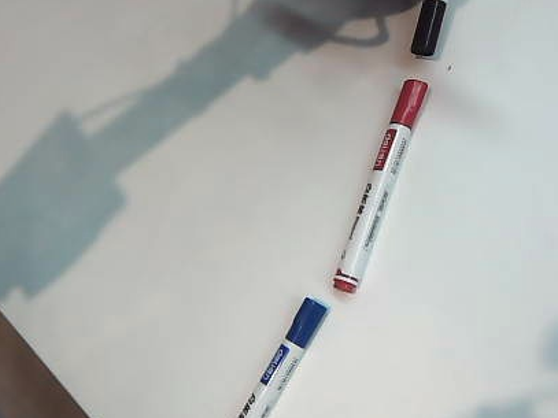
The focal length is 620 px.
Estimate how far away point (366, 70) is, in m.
0.433
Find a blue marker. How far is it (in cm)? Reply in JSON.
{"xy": [307, 321], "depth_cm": 40.4}
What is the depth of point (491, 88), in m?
0.402
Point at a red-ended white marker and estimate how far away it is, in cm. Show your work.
Pixel: (377, 193)
Edges: (344, 289), (416, 79)
Apparent size = sqrt((416 - 344)^2 + (289 - 79)^2) = 222 px
Physical size ≈ 14.4 cm
Distance = focal length * physical size / apparent size = 620 * 14.4 / 222 = 40.2 cm
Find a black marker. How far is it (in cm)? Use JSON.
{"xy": [435, 2], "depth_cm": 40.0}
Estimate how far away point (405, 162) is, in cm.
41.4
